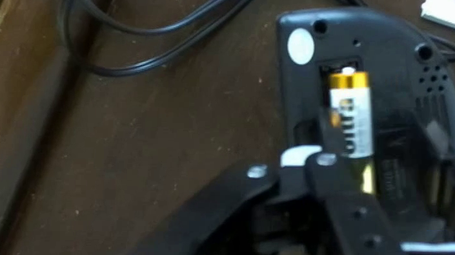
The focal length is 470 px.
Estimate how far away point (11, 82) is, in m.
0.211
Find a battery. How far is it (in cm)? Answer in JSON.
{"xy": [349, 90], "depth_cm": 16.9}
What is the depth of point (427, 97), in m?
0.174
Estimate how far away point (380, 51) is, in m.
0.175
